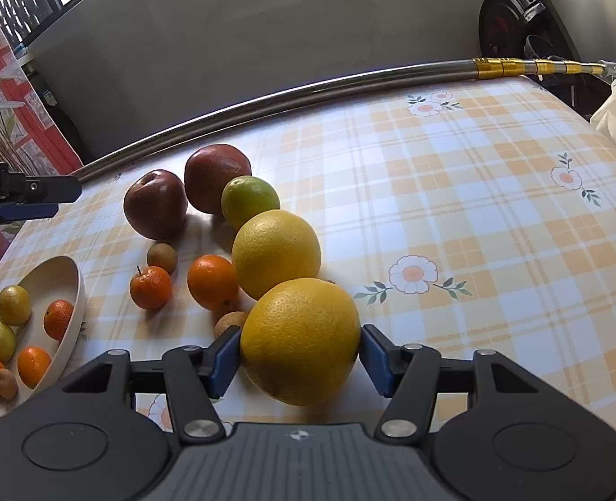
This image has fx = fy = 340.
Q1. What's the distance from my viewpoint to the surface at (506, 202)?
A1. That's 21.9cm.

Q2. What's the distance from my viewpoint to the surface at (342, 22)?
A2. That's 110.0cm.

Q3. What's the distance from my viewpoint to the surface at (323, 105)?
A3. That's 40.1cm.

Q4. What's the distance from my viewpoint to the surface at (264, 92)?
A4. That's 133.8cm.

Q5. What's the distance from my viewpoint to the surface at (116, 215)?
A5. That's 37.2cm.

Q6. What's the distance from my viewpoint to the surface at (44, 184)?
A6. That's 16.9cm.

